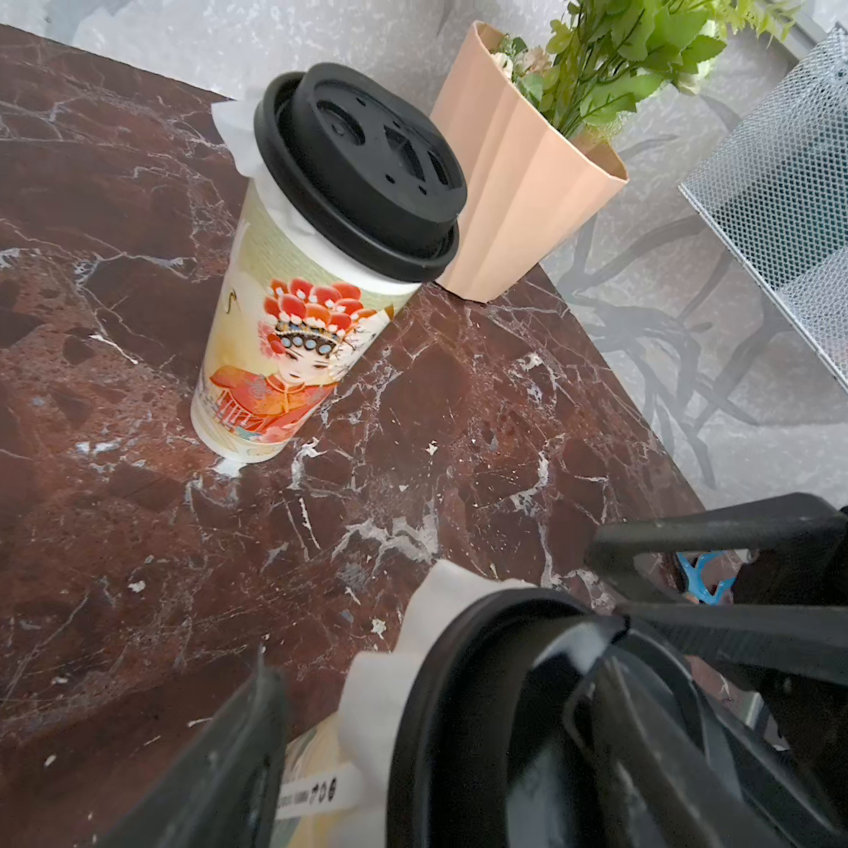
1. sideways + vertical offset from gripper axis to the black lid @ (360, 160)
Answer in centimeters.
left 2.5 and up 8.9
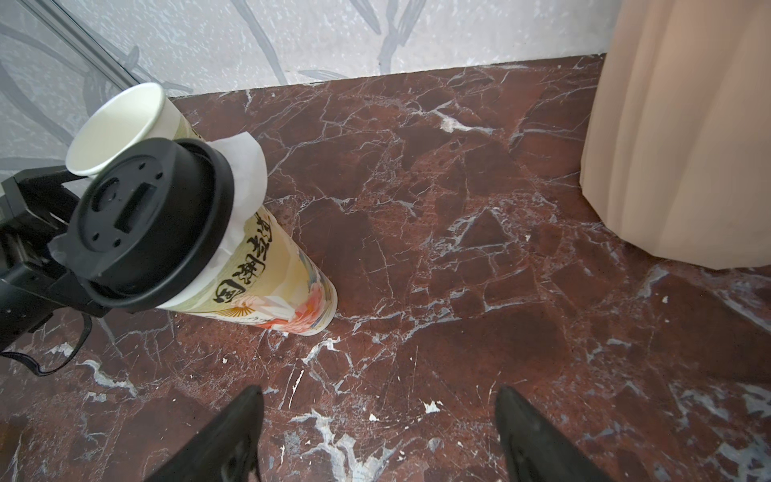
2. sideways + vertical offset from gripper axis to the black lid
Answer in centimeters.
left 10.1 and up 3.6
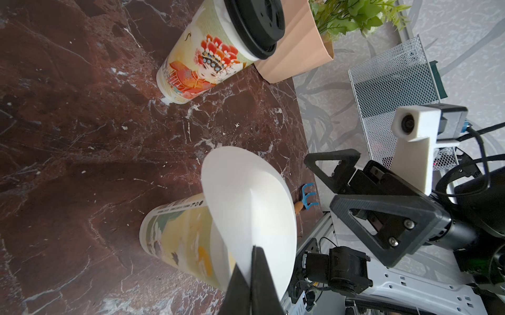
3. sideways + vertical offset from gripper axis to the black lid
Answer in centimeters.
right 0.5 and up 12.2
